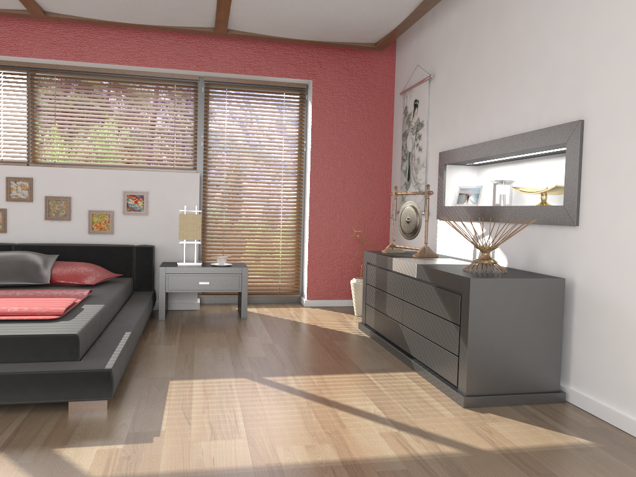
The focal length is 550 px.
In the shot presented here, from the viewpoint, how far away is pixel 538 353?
8.71 feet

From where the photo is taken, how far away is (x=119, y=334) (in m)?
3.04

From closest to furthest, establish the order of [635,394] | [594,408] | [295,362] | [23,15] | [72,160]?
[635,394] → [594,408] → [295,362] → [23,15] → [72,160]

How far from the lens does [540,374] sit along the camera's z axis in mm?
2662

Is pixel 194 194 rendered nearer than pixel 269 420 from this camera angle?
No

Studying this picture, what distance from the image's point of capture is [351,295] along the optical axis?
5.26 meters

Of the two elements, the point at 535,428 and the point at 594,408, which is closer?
the point at 535,428

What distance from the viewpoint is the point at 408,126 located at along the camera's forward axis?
4821 millimetres

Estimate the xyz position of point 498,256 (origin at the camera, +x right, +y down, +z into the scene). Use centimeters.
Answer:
(111, 11, 338)

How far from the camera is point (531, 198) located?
348cm

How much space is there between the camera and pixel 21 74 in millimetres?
4727

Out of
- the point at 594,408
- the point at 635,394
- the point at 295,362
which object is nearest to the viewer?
the point at 635,394

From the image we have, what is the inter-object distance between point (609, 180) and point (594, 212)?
6.5 inches

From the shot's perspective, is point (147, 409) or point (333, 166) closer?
point (147, 409)

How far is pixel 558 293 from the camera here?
266cm

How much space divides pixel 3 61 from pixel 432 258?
393 centimetres

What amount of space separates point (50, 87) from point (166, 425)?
368cm

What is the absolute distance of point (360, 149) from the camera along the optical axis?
5206mm

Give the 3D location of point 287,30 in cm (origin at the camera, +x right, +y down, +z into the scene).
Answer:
(-25, -167, 443)

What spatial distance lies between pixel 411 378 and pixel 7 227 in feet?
11.5

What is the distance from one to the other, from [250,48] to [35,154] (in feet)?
6.95

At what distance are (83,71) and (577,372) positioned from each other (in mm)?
4506

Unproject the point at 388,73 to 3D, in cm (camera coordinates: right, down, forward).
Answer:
(67, -156, 522)
